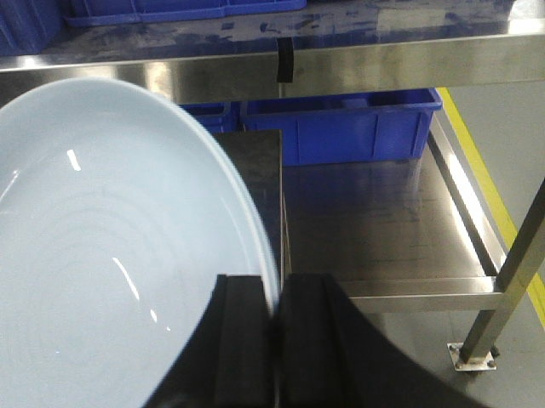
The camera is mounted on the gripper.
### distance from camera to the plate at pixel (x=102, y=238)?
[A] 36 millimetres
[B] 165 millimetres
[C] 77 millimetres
B

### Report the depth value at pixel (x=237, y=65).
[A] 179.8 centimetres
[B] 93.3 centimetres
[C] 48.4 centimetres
C

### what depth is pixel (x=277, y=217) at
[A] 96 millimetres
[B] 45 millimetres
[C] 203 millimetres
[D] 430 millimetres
D

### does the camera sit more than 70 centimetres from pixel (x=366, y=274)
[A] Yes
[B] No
A

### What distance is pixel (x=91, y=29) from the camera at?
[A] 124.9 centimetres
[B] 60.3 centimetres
B

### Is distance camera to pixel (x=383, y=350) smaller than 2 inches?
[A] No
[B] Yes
A

